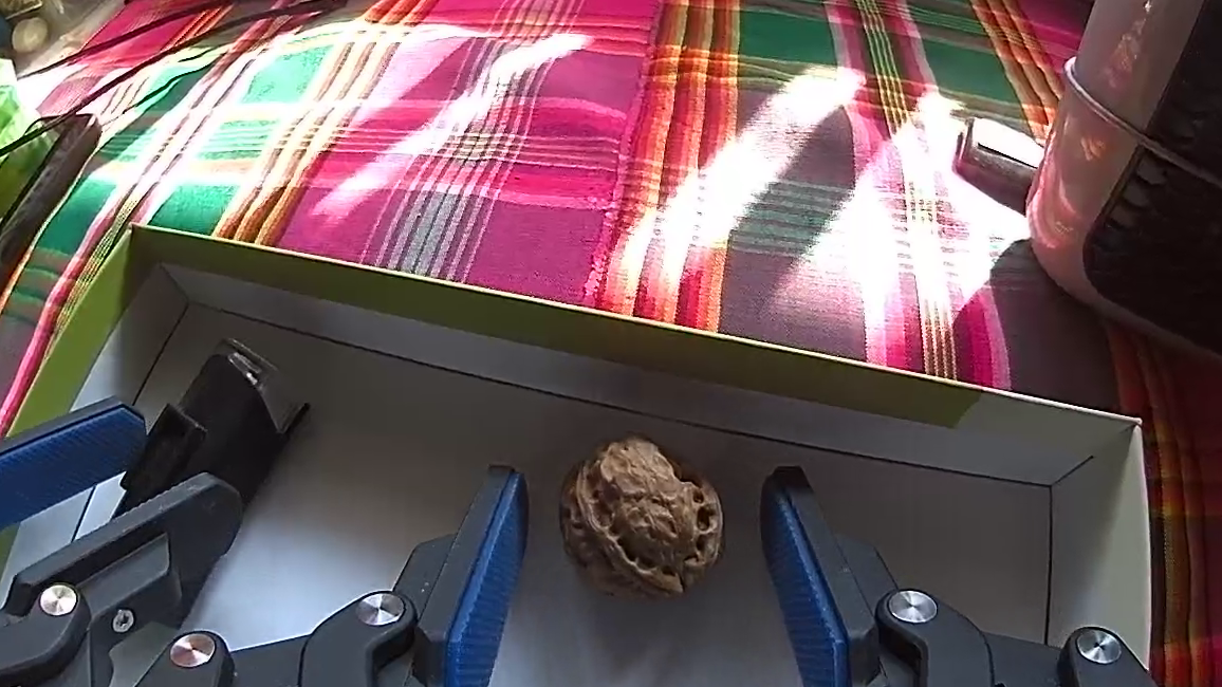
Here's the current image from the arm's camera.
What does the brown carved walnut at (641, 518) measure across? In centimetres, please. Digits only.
2.9

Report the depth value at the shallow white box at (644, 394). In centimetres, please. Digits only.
12.9

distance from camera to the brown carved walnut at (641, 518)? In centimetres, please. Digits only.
10.1

